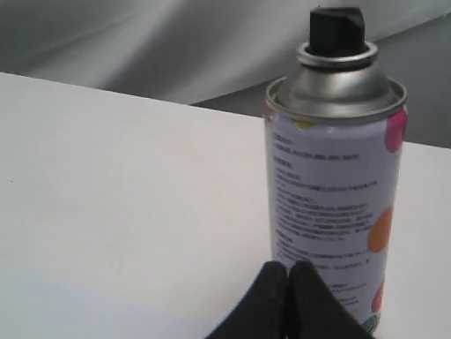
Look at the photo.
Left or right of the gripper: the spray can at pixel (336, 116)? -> I'm going with right.
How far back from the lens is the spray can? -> 6.2 in or so.
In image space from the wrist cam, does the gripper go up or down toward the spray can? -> The answer is up.
